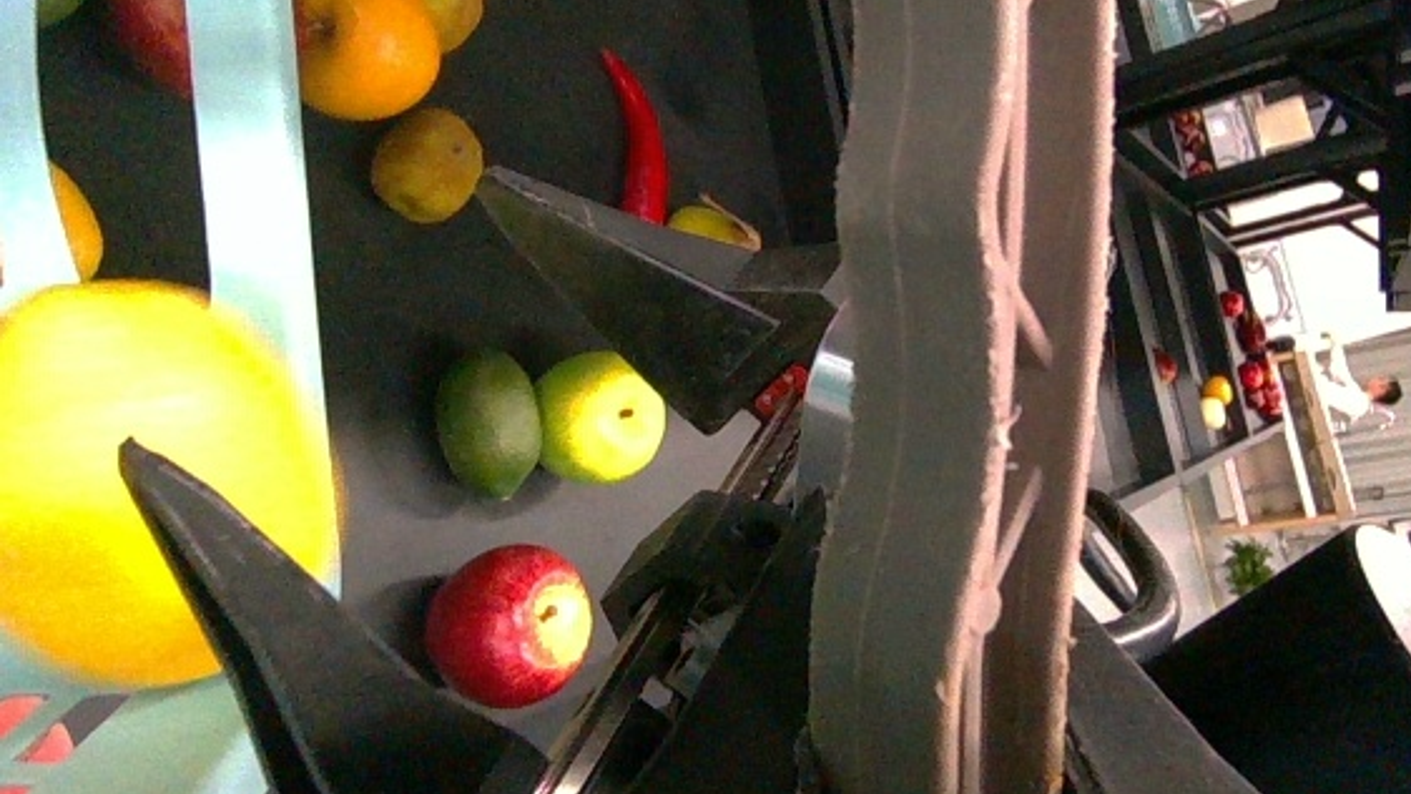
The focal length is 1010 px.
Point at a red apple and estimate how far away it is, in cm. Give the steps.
Pixel: (513, 621)
Opposite edges: (435, 666), (586, 591)
Apparent size = √((586 - 435)² + (666 - 591)²) = 169 px
Actual size ≈ 8.0 cm
Distance from the camera = focal length × actual size / apparent size = 1010 × 8.0 / 169 = 47.8 cm
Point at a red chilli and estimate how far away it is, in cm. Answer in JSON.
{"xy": [641, 139], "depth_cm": 74.9}
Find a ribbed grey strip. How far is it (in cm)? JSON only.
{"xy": [942, 330], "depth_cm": 6.4}
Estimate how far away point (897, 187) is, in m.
0.065
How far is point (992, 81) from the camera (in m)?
0.063
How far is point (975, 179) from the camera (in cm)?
6.3
